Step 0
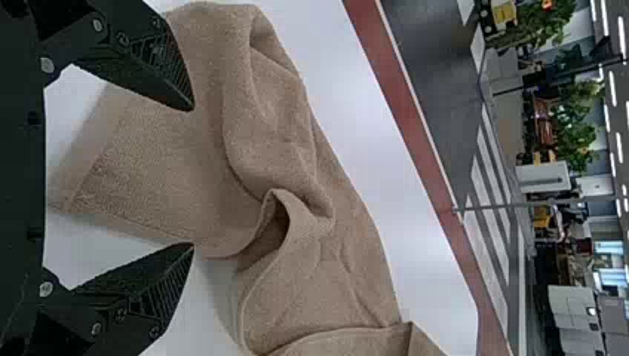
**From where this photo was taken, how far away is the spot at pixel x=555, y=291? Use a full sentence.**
The camera is separated from the spot at pixel x=555, y=291 by 6.63 m.

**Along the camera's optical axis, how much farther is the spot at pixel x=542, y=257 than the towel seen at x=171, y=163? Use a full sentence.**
The spot at pixel x=542, y=257 is farther from the camera than the towel seen at x=171, y=163 by 7.42 m.

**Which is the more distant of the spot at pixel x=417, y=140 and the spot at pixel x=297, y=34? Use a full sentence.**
Comparing how far the spot at pixel x=417, y=140 and the spot at pixel x=297, y=34 are from the camera, the farther is the spot at pixel x=417, y=140.

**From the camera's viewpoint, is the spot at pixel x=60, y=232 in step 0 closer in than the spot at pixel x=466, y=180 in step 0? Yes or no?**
yes

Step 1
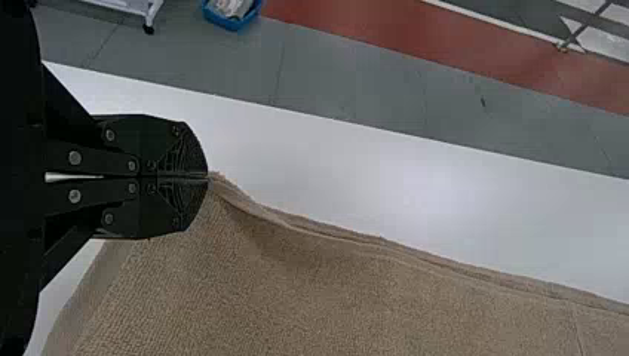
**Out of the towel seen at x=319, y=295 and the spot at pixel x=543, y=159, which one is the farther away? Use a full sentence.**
As for the towel seen at x=319, y=295 and the spot at pixel x=543, y=159, the farther away is the spot at pixel x=543, y=159.

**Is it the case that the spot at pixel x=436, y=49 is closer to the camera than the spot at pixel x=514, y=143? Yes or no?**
no

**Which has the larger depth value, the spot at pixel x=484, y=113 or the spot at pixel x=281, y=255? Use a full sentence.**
Seen from the camera, of the spot at pixel x=484, y=113 and the spot at pixel x=281, y=255 the further one is the spot at pixel x=484, y=113.

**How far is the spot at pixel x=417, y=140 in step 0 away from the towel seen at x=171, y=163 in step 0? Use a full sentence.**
The Euclidean distance from the spot at pixel x=417, y=140 in step 0 to the towel seen at x=171, y=163 in step 0 measures 2.94 m.

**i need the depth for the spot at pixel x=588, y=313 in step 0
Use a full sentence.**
Relative to the camera, the spot at pixel x=588, y=313 in step 0 sits at a depth of 6.31 m.

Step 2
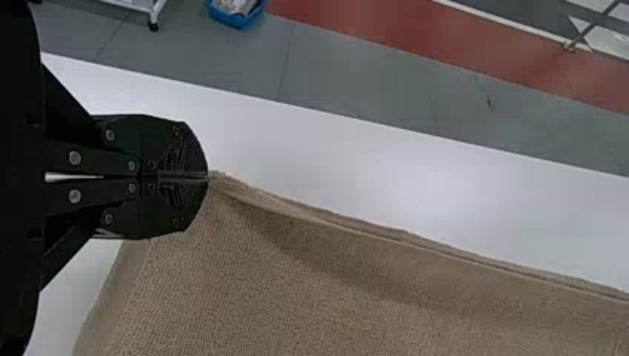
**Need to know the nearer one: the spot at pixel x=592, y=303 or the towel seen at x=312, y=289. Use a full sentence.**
Of the two, the spot at pixel x=592, y=303 and the towel seen at x=312, y=289, the one nearest the camera is the towel seen at x=312, y=289.

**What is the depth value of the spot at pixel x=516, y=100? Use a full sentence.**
The image puts the spot at pixel x=516, y=100 at a depth of 2.03 m.

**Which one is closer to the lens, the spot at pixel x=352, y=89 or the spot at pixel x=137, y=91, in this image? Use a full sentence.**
Of the spot at pixel x=352, y=89 and the spot at pixel x=137, y=91, nearest the camera position is the spot at pixel x=137, y=91.

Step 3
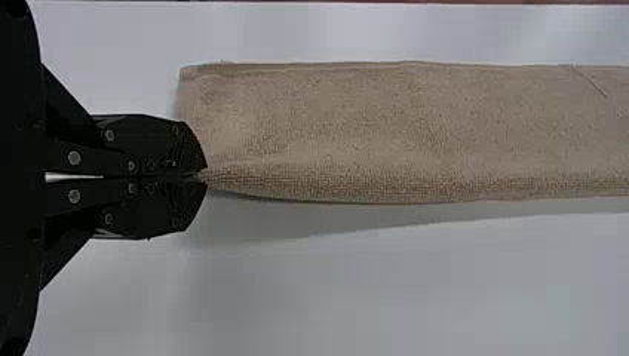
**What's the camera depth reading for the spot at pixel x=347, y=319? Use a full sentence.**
In this image, the depth of the spot at pixel x=347, y=319 is roughly 0.23 m.

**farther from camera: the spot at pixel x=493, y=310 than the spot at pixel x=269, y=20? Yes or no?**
no

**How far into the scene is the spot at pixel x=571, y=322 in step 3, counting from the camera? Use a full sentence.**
From the lens, the spot at pixel x=571, y=322 in step 3 is about 0.23 m away.

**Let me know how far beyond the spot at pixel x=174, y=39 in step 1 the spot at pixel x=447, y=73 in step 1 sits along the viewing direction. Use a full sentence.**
The distance from the camera to the spot at pixel x=447, y=73 in step 1 exceeds that to the spot at pixel x=174, y=39 in step 1 by 0.46 m.

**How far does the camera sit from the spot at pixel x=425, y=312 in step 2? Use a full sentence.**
Seen from the camera, the spot at pixel x=425, y=312 in step 2 lies at a depth of 0.28 m.

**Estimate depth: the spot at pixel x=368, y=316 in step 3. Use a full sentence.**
From where the picture was taken, the spot at pixel x=368, y=316 in step 3 is about 0.23 m away.

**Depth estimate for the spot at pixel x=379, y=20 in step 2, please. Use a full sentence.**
The range from the camera to the spot at pixel x=379, y=20 in step 2 is 2.16 m.

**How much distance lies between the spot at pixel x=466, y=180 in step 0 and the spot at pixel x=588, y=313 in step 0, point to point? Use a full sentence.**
The spot at pixel x=466, y=180 in step 0 and the spot at pixel x=588, y=313 in step 0 are 4.93 m apart.

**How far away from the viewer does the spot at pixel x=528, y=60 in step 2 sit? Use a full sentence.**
The distance between the lens and the spot at pixel x=528, y=60 in step 2 is 2.39 m.

